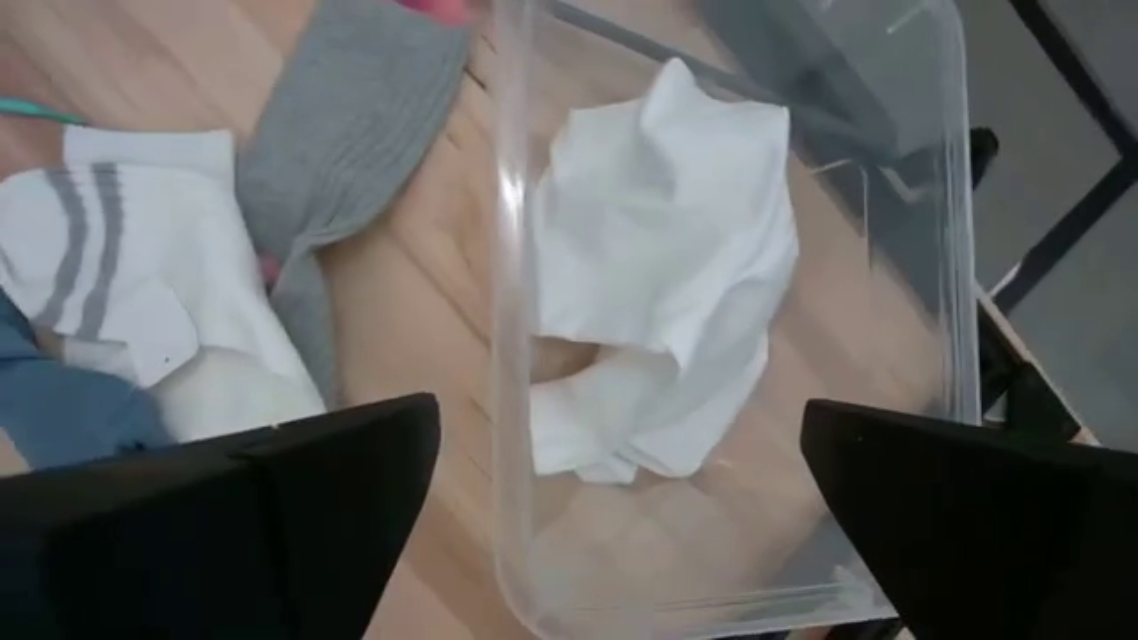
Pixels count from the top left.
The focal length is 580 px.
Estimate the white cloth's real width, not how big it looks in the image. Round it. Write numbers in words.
thirteen centimetres

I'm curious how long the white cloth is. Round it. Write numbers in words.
twenty-two centimetres

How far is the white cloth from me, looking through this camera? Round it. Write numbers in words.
twenty-seven centimetres

